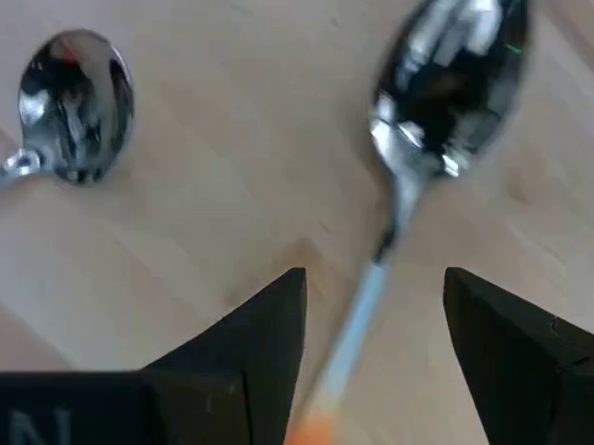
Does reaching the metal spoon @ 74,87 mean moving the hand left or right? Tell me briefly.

Measured against the claw, the metal spoon @ 74,87 lies left.

